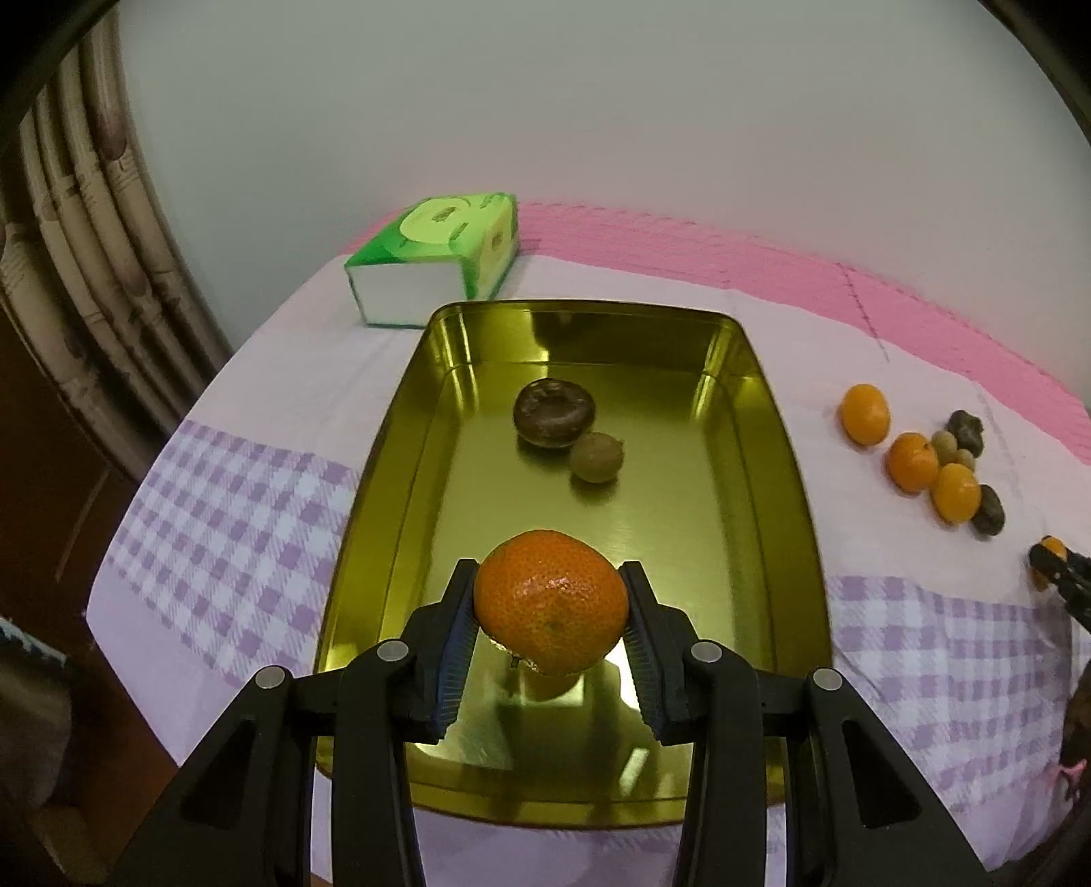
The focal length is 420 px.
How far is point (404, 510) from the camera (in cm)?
19.2
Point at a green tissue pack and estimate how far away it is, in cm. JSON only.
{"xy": [437, 256], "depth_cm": 24.4}
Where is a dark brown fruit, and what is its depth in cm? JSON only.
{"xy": [554, 411], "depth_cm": 21.1}
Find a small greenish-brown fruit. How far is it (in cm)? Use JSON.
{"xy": [597, 456], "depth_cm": 19.6}
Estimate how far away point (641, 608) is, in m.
0.09
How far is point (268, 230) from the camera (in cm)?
53.0
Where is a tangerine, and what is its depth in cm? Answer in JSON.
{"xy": [551, 601], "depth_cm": 9.1}
